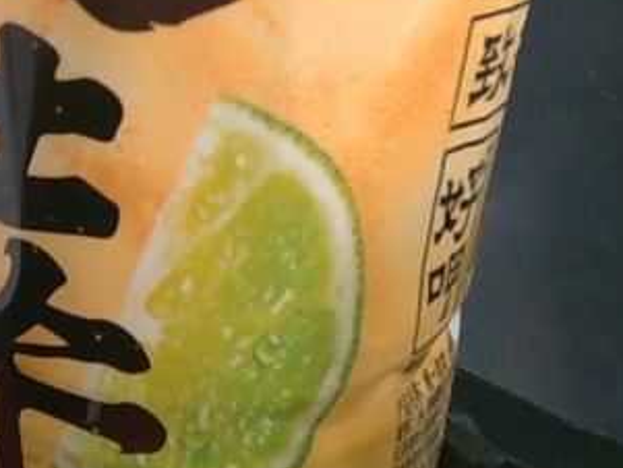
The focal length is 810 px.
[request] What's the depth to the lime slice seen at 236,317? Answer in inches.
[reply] Approximately 2.5 in.
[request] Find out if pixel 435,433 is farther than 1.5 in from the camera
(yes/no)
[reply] Yes.
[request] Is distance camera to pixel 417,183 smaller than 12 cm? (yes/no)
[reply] Yes.
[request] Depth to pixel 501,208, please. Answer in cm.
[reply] Approximately 36.5 cm.
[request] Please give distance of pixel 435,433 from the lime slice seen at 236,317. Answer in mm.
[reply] Approximately 32 mm.
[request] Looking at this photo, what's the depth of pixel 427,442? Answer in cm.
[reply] Approximately 8.4 cm.
